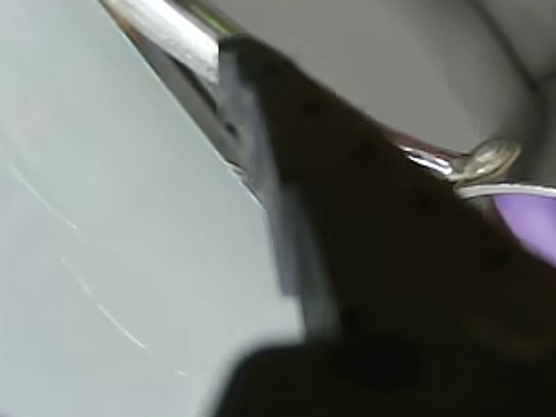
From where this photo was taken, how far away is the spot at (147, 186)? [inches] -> 21.6 in from the camera.
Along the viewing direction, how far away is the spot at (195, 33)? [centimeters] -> 31.7 cm from the camera.
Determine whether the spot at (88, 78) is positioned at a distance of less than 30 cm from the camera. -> Nope
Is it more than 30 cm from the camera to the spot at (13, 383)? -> Yep
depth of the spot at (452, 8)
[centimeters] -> 36.3 cm or so.
